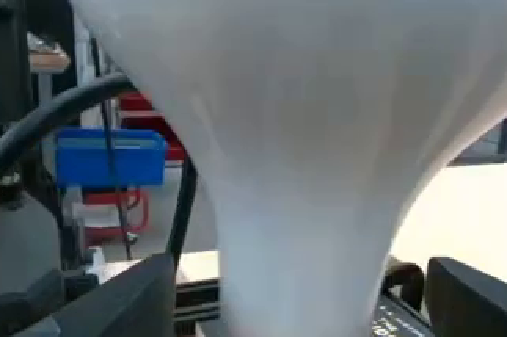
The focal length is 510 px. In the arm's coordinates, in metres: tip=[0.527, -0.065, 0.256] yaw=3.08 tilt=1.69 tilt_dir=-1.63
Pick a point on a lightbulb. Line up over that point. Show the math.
Lightbulb: at (335, 30)
Where the gripper would land: (304, 281)
Gap right in the picture ≈ 0.001 m
Gap up in the picture ≈ -0.027 m, ignoring height (the point only appears above the landing spot because of the viewpoint)
Picture right, in the arm's axes = (cos(yaw), sin(yaw)) = (cos(3.08), sin(3.08)) = (-0.998, 0.062)
Picture up, in the arm's axes = (-sin(yaw), cos(yaw)) = (-0.062, -0.998)
Move = gap right × picture right + gap up × picture up = 0.001 × (-0.998, 0.062) + (-0.027) × (-0.062, -0.998) = (0.001, 0.027) m
Target = tip + move = (0.527, -0.065) + (0.001, 0.027) = (0.528, -0.038) m
Length of the move = √(0.001² + 0.027²) = 0.027 m
Already lined up (within 0.02 m)? 0.027 ≥ 0.02, so no
